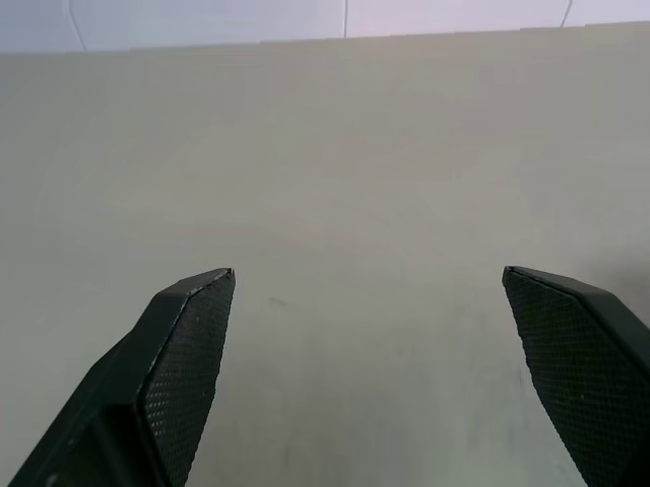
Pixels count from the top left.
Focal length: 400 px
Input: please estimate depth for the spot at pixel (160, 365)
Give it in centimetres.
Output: 6.2
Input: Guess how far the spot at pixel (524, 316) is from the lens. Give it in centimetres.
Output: 9.3
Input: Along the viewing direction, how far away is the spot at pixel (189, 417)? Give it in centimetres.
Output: 7.2
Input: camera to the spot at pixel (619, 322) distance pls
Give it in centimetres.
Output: 6.7
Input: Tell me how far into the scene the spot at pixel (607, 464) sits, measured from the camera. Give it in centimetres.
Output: 6.5
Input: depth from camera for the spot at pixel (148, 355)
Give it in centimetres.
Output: 6.2
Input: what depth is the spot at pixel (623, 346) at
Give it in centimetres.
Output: 6.2
